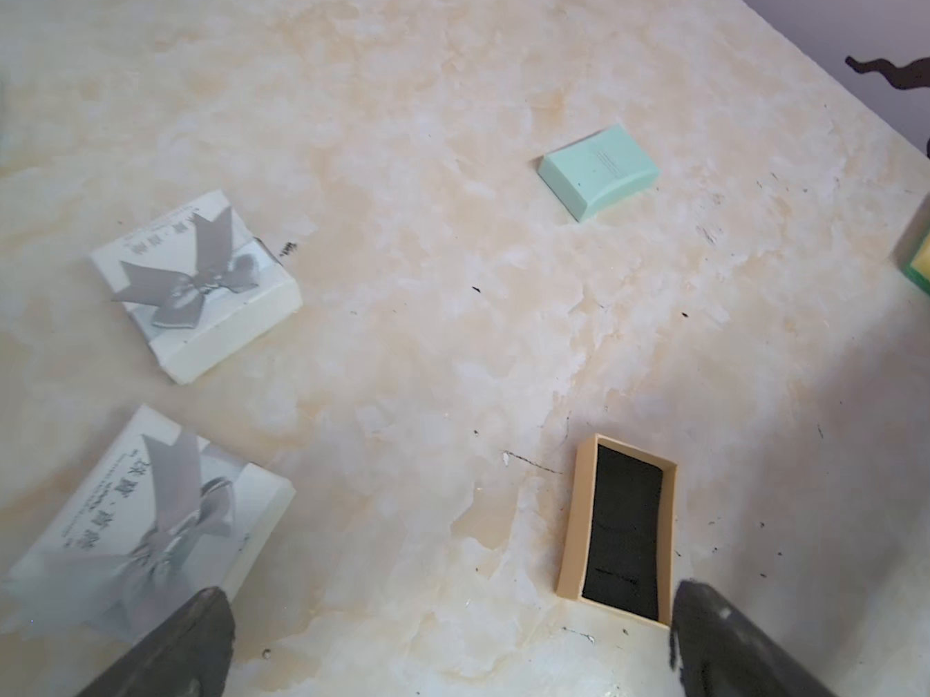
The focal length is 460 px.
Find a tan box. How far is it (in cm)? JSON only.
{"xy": [624, 548], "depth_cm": 23.8}
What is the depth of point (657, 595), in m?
0.23
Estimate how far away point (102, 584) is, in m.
0.17
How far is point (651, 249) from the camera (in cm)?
34.4
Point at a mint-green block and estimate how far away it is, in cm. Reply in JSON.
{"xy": [596, 171], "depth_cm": 34.2}
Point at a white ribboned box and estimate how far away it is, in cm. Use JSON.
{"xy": [168, 249], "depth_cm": 23.9}
